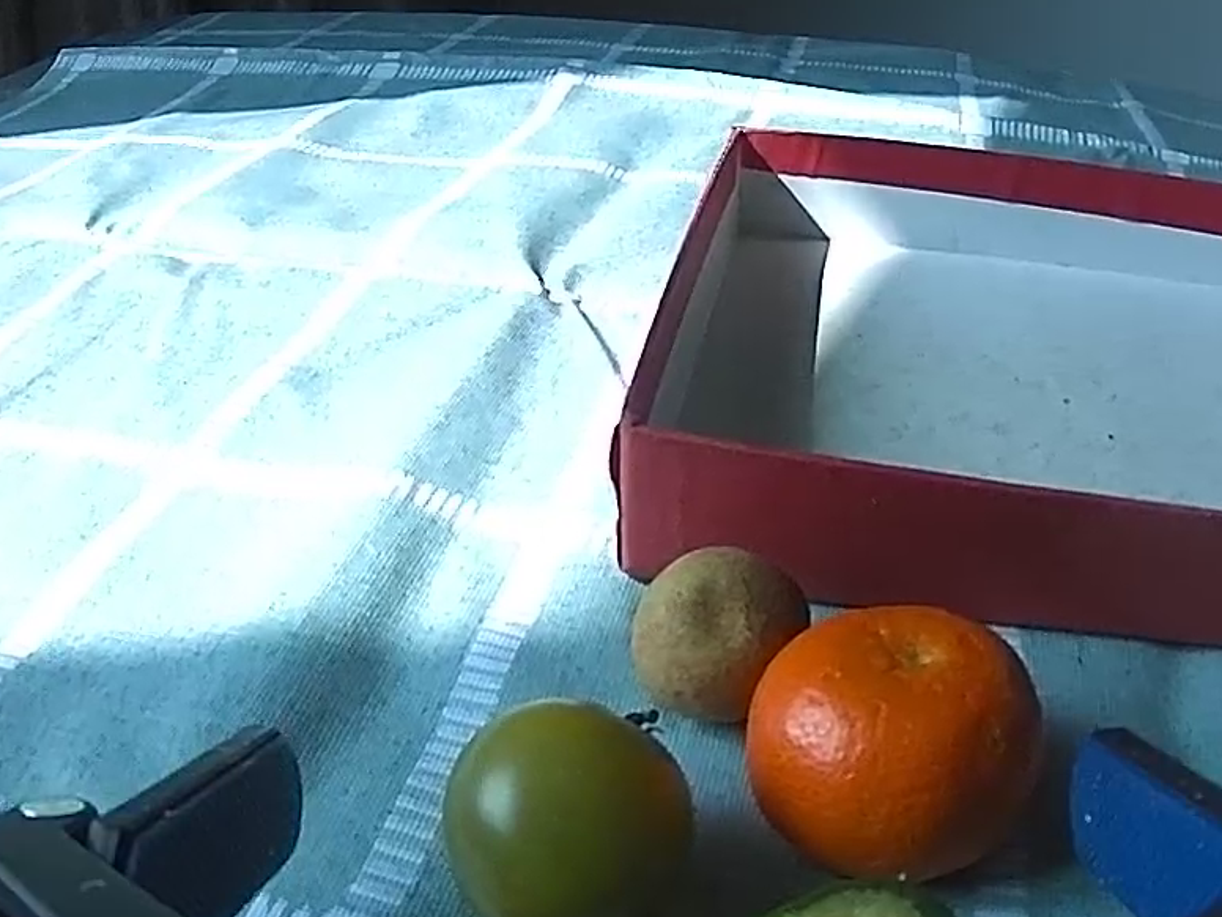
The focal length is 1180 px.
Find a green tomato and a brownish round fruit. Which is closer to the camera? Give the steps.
Green tomato: at (567, 821), depth ≈ 14.3 cm
Brownish round fruit: at (722, 613), depth ≈ 18.4 cm
Depths: 14.3 < 18.4
Closer to the camera: green tomato
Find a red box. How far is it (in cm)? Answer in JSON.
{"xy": [1194, 542], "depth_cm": 19.6}
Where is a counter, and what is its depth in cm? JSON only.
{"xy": [92, 432], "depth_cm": 25.6}
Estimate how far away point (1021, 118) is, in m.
0.518
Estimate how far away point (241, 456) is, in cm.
25.0
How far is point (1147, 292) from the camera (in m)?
0.345
